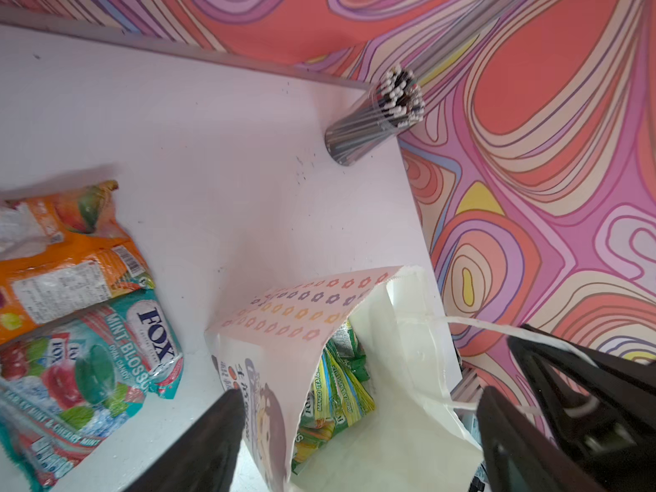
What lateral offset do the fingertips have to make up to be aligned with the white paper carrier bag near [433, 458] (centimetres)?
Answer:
7.8 right
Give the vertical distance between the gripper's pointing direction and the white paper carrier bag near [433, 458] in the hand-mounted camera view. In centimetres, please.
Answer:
21.0 down
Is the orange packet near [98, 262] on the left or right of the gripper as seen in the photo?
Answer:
left
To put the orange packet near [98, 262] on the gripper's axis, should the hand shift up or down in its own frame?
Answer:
down
